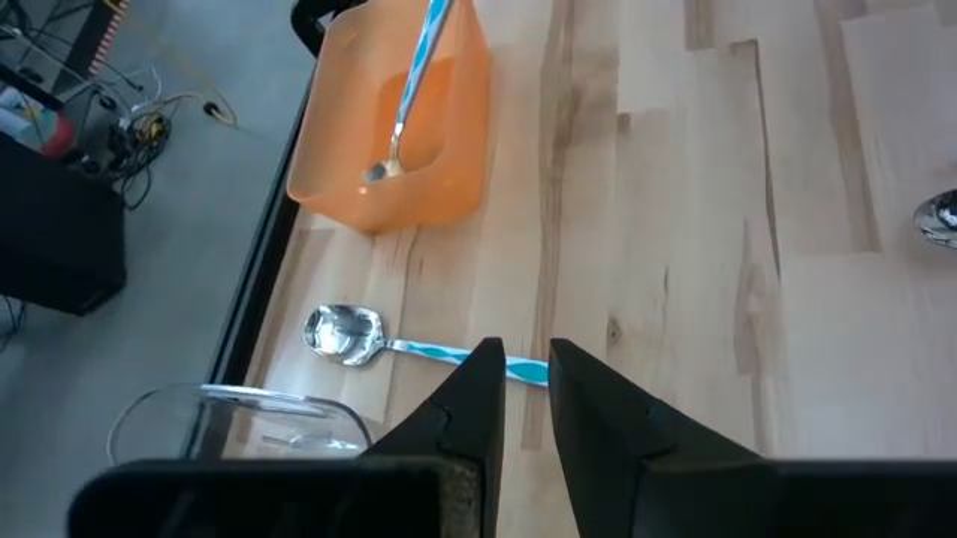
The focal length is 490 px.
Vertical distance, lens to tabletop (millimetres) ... 267
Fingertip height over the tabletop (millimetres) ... 165
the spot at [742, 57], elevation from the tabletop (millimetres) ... 0
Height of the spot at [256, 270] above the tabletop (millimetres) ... 15
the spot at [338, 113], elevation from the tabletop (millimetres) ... 36
